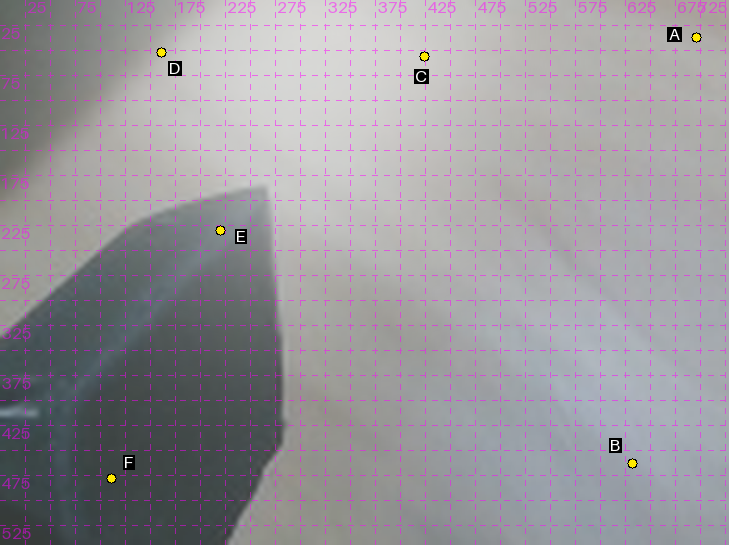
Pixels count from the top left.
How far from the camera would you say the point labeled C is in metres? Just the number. 0.162
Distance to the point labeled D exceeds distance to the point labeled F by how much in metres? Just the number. 0.099
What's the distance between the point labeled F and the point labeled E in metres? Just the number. 0.023
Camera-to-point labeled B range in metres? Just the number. 0.122
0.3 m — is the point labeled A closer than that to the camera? Yes.
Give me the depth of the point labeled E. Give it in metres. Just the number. 0.089
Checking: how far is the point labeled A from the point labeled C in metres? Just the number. 0.041
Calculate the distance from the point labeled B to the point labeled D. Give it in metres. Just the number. 0.097
